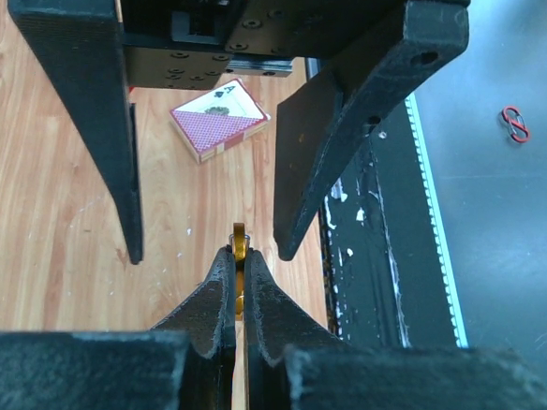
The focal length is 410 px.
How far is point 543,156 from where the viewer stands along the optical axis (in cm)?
50.9

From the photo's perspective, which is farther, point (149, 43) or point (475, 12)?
point (475, 12)

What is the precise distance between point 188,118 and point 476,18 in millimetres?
434

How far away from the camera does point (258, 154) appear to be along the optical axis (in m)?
0.459

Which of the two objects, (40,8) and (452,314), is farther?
(452,314)

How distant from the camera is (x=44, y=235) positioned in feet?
1.283

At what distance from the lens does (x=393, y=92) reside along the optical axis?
0.133 metres

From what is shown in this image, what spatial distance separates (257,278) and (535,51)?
24.73 inches

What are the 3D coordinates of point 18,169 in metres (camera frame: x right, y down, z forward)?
(-0.272, -0.038, 0.412)

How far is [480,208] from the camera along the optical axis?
1.546 feet

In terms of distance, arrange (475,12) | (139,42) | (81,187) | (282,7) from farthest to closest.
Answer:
1. (475,12)
2. (81,187)
3. (139,42)
4. (282,7)

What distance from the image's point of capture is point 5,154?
41.5cm

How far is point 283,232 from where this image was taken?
18.9 cm

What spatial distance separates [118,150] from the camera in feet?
0.419

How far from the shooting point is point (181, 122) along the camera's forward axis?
1.435 ft

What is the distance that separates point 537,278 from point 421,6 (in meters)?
0.437

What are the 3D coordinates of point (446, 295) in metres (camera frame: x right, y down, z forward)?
(0.177, 0.093, 0.428)

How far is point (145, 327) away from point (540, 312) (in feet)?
1.323

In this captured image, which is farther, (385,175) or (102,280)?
(385,175)

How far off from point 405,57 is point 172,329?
0.095 m

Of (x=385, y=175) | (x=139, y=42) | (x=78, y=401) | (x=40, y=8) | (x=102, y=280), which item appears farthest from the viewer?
(x=385, y=175)

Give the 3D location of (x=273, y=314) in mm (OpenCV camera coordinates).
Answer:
(0, 24, 87)

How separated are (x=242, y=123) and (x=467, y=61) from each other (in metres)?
0.323
